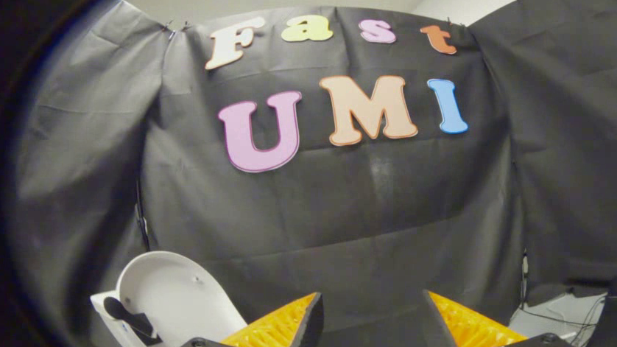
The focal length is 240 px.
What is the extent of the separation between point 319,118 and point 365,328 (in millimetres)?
837

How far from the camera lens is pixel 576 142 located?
46.2 cm

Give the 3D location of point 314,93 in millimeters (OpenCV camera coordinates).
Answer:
(4, -327, 821)

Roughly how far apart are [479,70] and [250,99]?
1.029 metres

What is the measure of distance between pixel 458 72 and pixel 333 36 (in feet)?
1.900

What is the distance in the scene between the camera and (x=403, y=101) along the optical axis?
2.649ft

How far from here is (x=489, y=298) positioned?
0.631m

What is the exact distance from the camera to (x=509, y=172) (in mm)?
743

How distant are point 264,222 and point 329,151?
33.2 centimetres

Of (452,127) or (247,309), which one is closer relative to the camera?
(247,309)

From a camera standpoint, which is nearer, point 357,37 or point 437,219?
point 437,219

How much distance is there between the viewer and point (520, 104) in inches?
27.67

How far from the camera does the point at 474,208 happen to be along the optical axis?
0.738 meters

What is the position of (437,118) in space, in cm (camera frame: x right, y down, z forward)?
(46.8, -25.6, 79.7)

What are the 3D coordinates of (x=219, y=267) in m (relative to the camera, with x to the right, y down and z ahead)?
(-0.314, 0.333, 0.707)

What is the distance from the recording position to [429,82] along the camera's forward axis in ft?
2.705

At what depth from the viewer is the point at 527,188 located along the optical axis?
0.697 m

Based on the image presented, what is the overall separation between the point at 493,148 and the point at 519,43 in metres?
0.651

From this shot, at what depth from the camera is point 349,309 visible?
66.3 cm

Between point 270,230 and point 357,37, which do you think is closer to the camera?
point 270,230

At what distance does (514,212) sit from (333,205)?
2.473 ft
